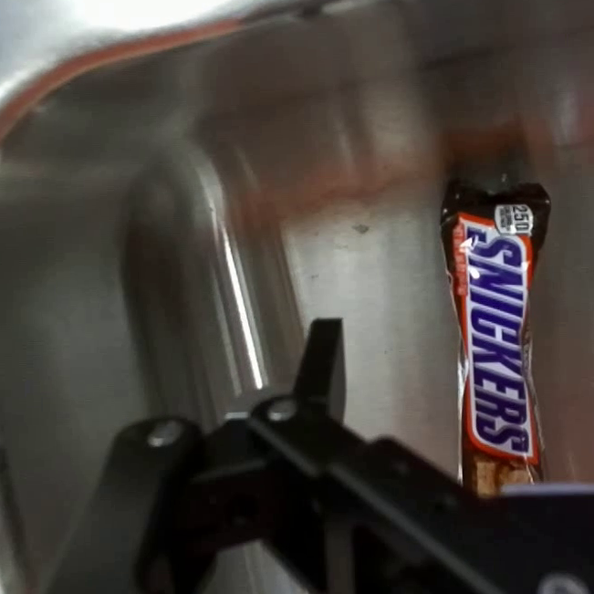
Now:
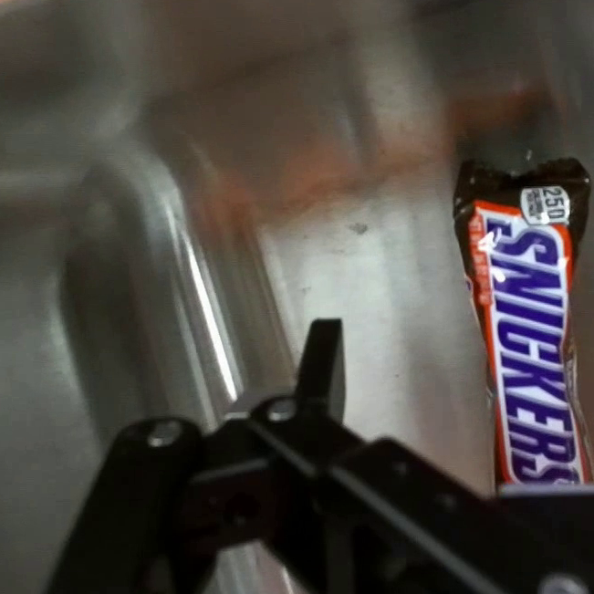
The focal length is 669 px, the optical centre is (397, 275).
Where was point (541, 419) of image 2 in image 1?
[501, 388]
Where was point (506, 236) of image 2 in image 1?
[482, 242]
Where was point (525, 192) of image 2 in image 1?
[498, 208]
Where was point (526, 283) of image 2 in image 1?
[495, 280]
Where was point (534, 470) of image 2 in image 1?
[493, 429]
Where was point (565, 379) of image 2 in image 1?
[522, 358]
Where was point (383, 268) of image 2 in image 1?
[380, 263]
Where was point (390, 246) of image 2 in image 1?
[385, 245]
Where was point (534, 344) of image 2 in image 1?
[499, 328]
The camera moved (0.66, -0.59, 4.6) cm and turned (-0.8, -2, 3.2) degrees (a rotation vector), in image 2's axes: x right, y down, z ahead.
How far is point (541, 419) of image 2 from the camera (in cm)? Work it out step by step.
Match in image 1: (501, 388)
Lens distortion: small
Without the rotation = (501, 388) rotated by (0.8, 2, -3.2) degrees = (531, 372)
Parallax in y = 372 − 419 = -47 px
Pixels from centre = 372 − 275 = 97 px
Depth = (focal length × move down − pixels from centre × move ahead) / parallax = (669 × (-0.59) − 97 × 4.6) / (-47) = (-394.71 − 446.2) / (-47) = -840.91 / (-47) = 17.9 cm
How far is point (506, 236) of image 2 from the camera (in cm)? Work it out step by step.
Match in image 1: (482, 242)
Lens distortion: small
Without the rotation = (482, 242) rotated by (0.8, 2, -3.2) degrees = (504, 227)
Parallax in y = 227 − 236 = -9 px, too small to triangulate
Estimated depth ≈ 17.4 cm
